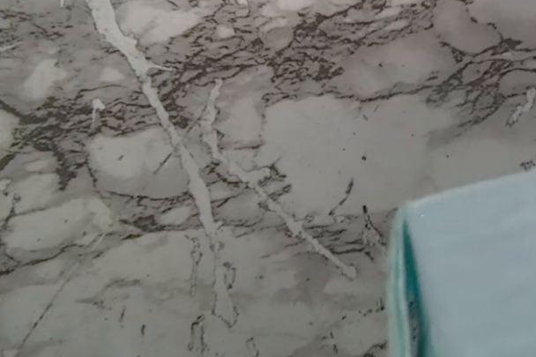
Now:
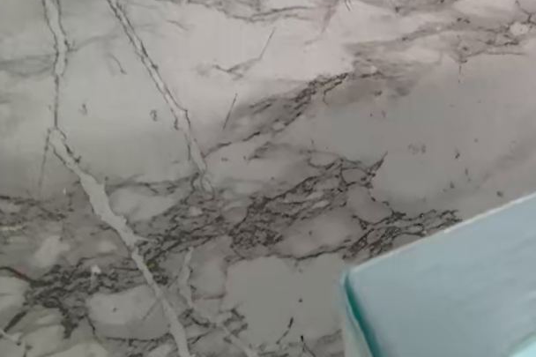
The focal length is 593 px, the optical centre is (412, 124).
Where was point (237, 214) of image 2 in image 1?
[281, 37]
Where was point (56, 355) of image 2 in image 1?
[49, 211]
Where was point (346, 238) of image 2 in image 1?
[432, 74]
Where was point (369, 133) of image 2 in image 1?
out of view
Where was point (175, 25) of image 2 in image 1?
out of view
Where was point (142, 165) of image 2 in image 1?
out of view
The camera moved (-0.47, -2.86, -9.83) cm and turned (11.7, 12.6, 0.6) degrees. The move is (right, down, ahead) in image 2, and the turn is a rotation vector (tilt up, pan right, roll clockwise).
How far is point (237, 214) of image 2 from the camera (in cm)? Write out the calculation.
Match in image 1: (281, 37)
Lens distortion: small, but non-square pixels can throw off triangulation
Depth by eye ≈ 29.6 cm
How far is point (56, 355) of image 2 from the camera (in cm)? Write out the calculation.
Match in image 1: (49, 211)
Lens distortion: small, but non-square pixels can throw off triangulation
Depth by eye ≈ 25.2 cm
